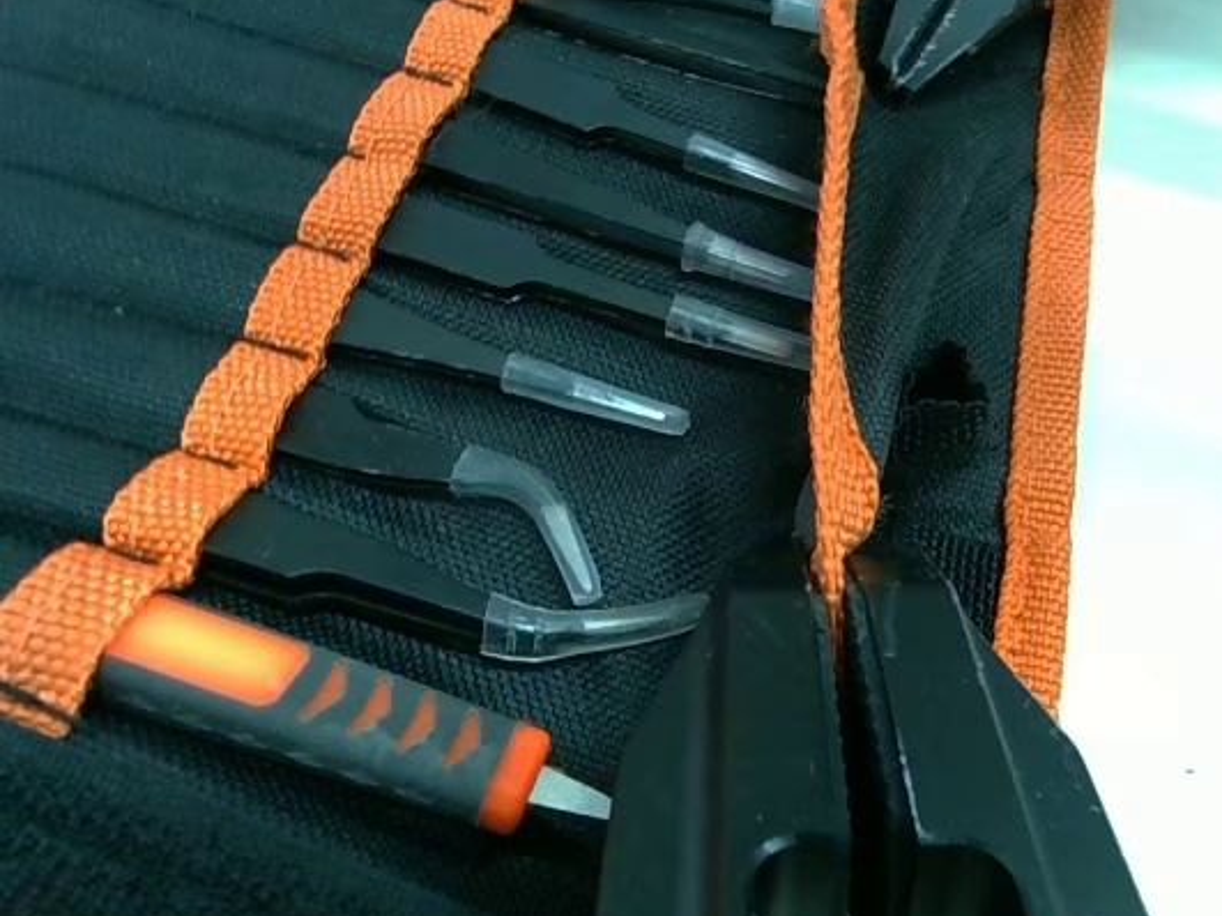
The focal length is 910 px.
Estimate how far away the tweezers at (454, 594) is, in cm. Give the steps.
Real size ≈ 4.8 cm
Endpoints: (209, 538), (657, 641)
Apparent size = sqrt((657 - 209)^2 + (641 - 538)^2) = 460 px
Depth = focal length * real size / apparent size = 910 * 4.8 / 460 = 9.5 cm
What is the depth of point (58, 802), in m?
0.079
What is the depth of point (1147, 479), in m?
0.117
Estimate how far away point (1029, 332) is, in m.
0.121
